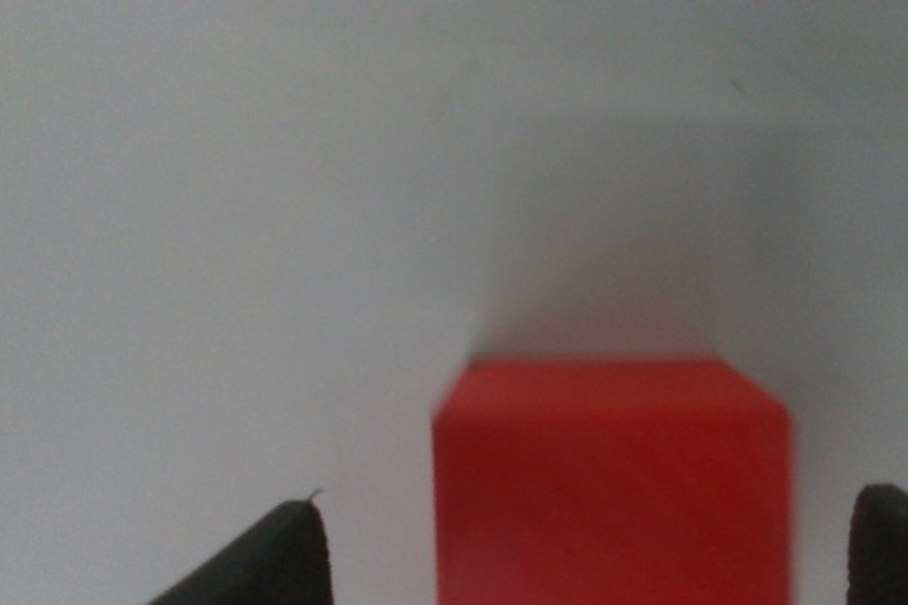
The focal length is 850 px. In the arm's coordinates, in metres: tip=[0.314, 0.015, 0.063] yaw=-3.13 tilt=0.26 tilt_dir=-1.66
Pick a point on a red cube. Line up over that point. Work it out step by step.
Red cube: pixel (611, 519)
Spot straight below the gripper: (595, 548)
Gap right in the image ≈ 0.002 m
Gap up in the image ≈ 0.005 m
Image right, in the arm's axes = (cos(yaw), sin(yaw)) = (cos(-3.13), sin(-3.13)) = (-1.000, -0.012)
Image up, in the arm's axes = (-sin(yaw), cos(yaw)) = (0.012, -1.000)
Move = gap right × image right + gap up × image up = 0.002 × (-1.000, -0.012) + 0.005 × (0.012, -1.000) = (-0.002, -0.005) m
Goal = tip + move = (0.314, 0.015) + (-0.002, -0.005) = (0.312, 0.010) m
Length of the move = √((-0.002)² + (-0.005)²) = 0.005 m
Lined up before moving (within 0.02 m)? 0.005 < 0.02, so yes
